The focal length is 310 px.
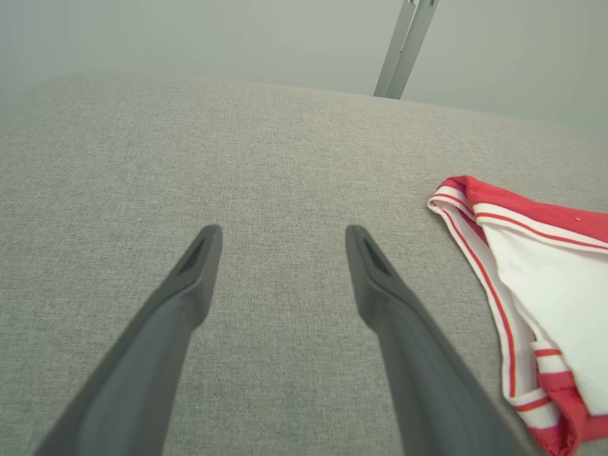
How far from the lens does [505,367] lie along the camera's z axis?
0.185m

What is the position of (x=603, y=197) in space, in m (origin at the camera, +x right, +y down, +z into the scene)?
(0.311, -0.032, 0.336)

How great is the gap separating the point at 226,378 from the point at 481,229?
0.206 m

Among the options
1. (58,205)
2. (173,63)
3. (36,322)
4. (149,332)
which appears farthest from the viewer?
(173,63)

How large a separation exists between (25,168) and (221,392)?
0.230 meters

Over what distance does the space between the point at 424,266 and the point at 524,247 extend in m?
0.074

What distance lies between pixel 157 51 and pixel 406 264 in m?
0.700

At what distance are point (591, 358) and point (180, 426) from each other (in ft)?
0.724

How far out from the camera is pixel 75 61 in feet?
2.007

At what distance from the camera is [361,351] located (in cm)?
17.5

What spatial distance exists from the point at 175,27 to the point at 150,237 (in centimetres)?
62.1

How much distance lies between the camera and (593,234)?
9.72 inches

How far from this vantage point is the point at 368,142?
323 millimetres

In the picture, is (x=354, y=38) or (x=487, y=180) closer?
(x=487, y=180)

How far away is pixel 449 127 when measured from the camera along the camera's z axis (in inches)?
15.60

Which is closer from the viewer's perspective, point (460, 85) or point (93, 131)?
point (93, 131)

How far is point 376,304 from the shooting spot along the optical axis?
82 mm

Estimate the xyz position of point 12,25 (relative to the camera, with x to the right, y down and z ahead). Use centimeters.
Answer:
(-60.4, -42.4, 54.4)

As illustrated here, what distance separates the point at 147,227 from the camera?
19.6 centimetres

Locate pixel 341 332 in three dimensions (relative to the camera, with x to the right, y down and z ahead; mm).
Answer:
(21, 59, 179)

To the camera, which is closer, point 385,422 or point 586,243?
point 385,422

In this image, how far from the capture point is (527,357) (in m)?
0.192

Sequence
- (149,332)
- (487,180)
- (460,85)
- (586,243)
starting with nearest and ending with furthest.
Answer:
(149,332), (586,243), (487,180), (460,85)
